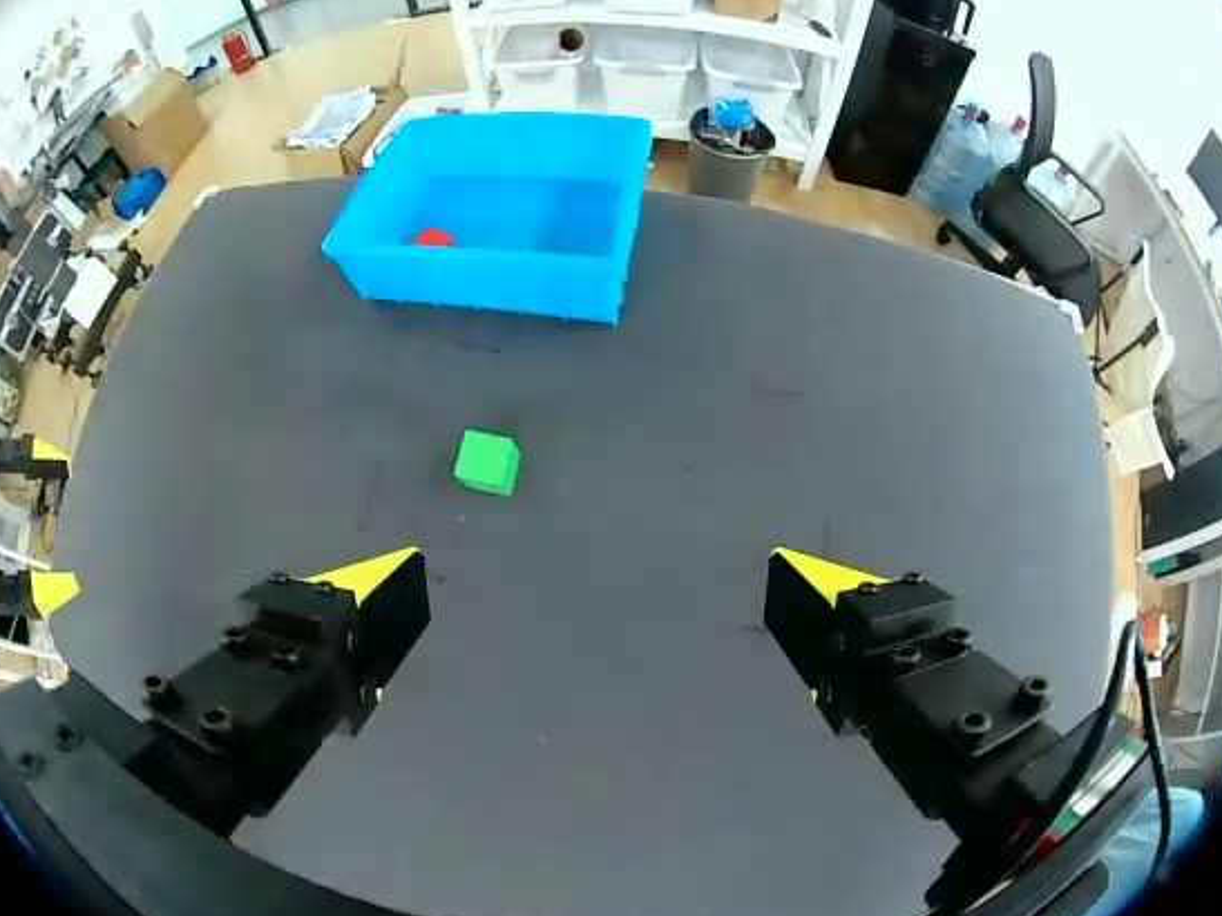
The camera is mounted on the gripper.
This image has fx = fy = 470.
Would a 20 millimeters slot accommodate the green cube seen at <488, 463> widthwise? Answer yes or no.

no

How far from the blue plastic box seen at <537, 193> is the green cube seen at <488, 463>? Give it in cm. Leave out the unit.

25.4

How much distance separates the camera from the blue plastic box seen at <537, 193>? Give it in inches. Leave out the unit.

15.4

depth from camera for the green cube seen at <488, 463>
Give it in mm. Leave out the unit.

264

